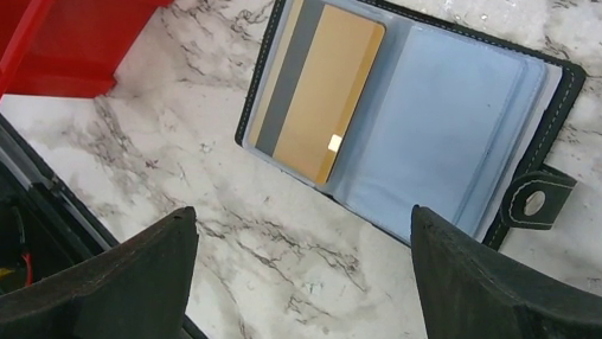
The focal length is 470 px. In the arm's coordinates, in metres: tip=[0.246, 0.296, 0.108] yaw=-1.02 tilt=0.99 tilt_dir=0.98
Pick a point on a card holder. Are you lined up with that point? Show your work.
Card holder: at (396, 109)
Going straight down, the gripper lands at: (405, 196)
Error right in the picture ≈ -0.002 m
Error up in the picture ≈ 0.041 m
Picture right, in the arm's axes = (cos(yaw), sin(yaw)) = (cos(-1.02), sin(-1.02)) = (0.523, -0.852)
Picture up, in the arm's axes = (-sin(yaw), cos(yaw)) = (0.852, 0.523)
Move = error right * picture right + error up * picture up = -0.002 * (0.523, -0.852) + 0.041 * (0.852, 0.523) = (0.034, 0.023) m
New position = tip + move = (0.246, 0.296) + (0.034, 0.023) = (0.280, 0.319) m
Length of the move = sqrt(0.034^2 + 0.023^2) = 0.041 m
Lined up (within 0.02 m)? 0.041 >= 0.02, so no
